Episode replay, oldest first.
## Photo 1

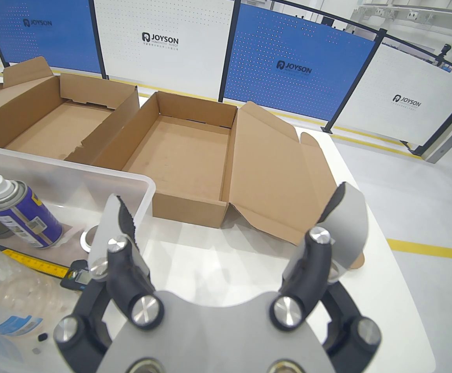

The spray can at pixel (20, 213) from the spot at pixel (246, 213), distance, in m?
Just about 0.27 metres.
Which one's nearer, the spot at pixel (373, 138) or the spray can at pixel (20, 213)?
The spray can at pixel (20, 213), by the look of it.
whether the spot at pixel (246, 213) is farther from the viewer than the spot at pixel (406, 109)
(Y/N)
N.
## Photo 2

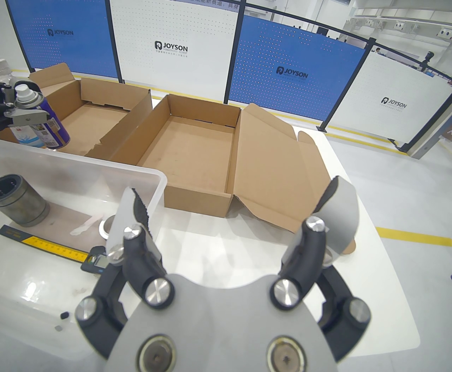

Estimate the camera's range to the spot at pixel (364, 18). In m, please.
Its depth is about 2.14 metres.
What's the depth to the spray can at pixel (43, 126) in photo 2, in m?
Maybe 0.25 metres.
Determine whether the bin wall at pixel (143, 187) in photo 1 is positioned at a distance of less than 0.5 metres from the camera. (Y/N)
Y.
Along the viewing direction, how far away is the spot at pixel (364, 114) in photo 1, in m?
Approximately 2.28 metres.
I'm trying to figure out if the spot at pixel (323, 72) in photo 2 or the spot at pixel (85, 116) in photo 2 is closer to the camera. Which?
It looks like the spot at pixel (85, 116) in photo 2 is nearer.
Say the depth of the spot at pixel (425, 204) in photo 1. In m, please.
1.72 metres or so.
